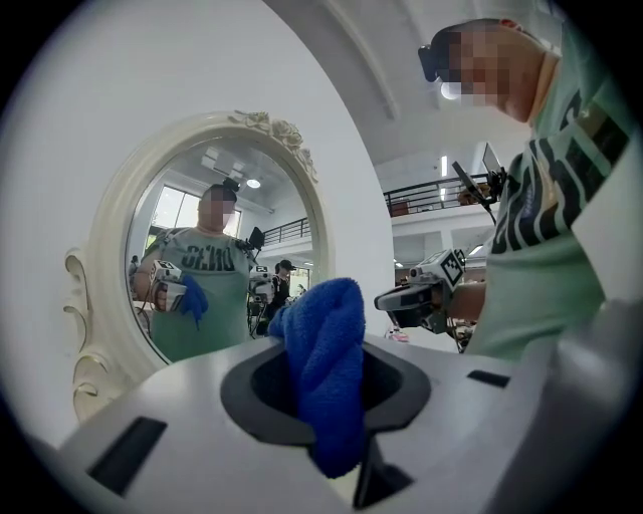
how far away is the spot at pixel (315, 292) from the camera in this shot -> about 91 mm
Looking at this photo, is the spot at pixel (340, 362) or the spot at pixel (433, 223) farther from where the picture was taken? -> the spot at pixel (433, 223)
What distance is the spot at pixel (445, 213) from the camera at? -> about 2733 mm
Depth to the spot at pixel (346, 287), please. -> about 94 mm
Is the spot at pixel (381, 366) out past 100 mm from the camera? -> nope
